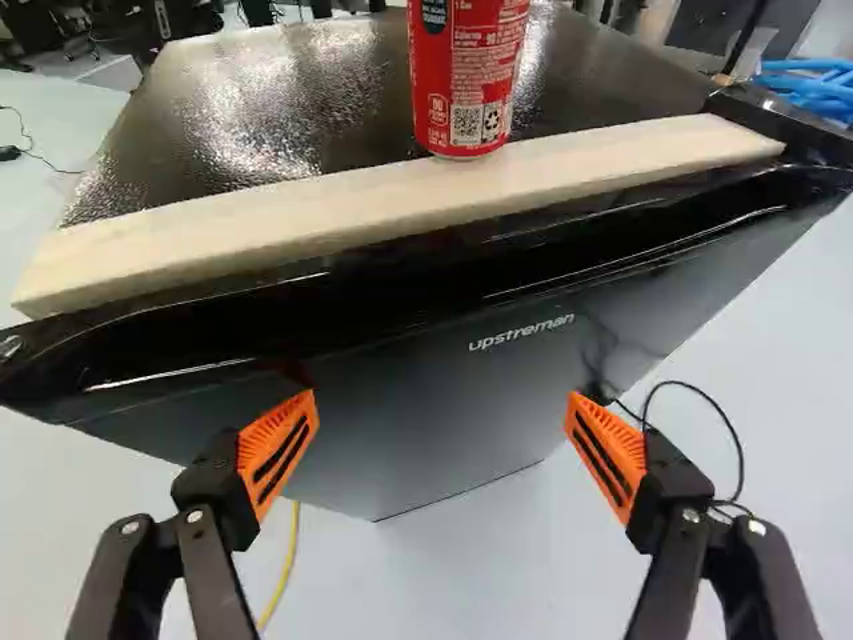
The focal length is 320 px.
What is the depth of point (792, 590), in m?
0.081
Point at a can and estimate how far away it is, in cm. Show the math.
Pixel: (468, 74)
Edges: (411, 79), (515, 79)
Span in the image = 515 - 411 = 104 px
Physical span ≈ 5.3 cm
Depth = focal length × physical span / span in the image = 320 × 5.3 / 104 = 16.3 cm
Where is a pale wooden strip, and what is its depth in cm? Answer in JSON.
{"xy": [320, 208], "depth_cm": 16.4}
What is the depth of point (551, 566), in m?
0.727
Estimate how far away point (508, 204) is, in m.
0.170
